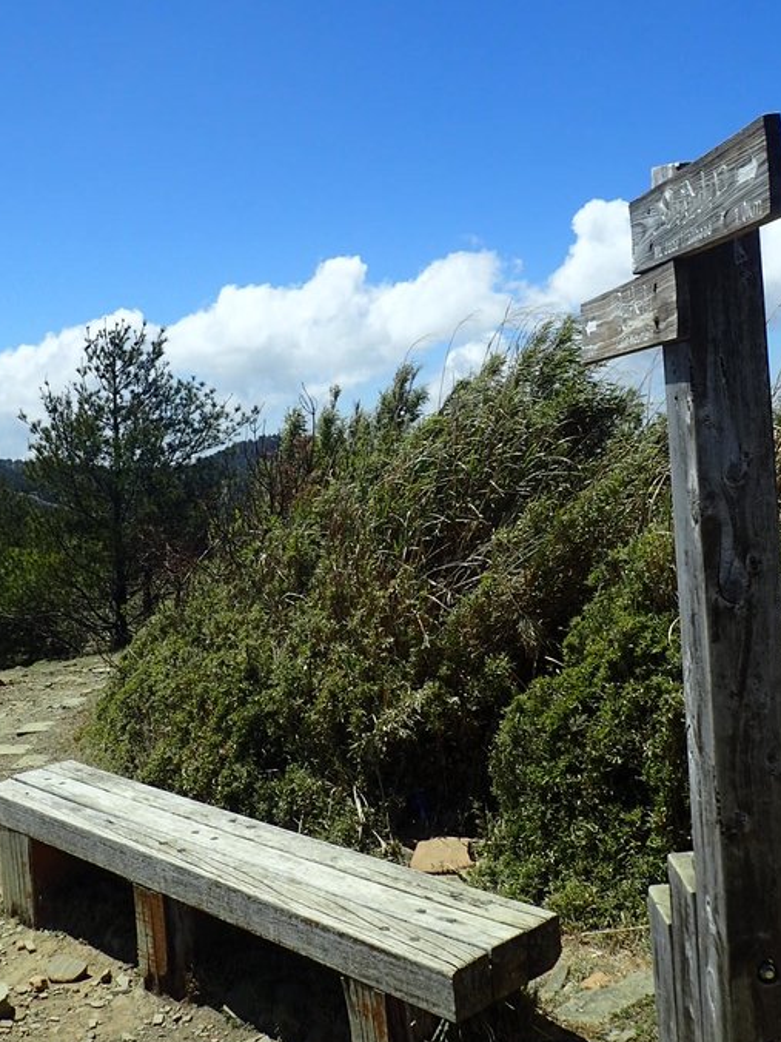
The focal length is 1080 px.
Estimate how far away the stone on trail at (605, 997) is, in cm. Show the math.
Endpoints: (560, 1019), (653, 985)
Physical span ≈ 28.4 cm
Span in the image = √((653 − 560)² + (1019 − 985)²) = 99 px
Distance from the camera = focal length × physical span ÷ span in the image = 1080 × 28.4 ÷ 99 = 309.8 cm
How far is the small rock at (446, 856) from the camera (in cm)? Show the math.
Endpoints: (410, 857), (474, 859)
Physical span ≈ 24.4 cm
Span in the image = √((474 − 410)² + (859 − 857)²) = 64 px
Distance from the camera = focal length × physical span ÷ span in the image = 1080 × 24.4 ÷ 64 = 411.8 cm
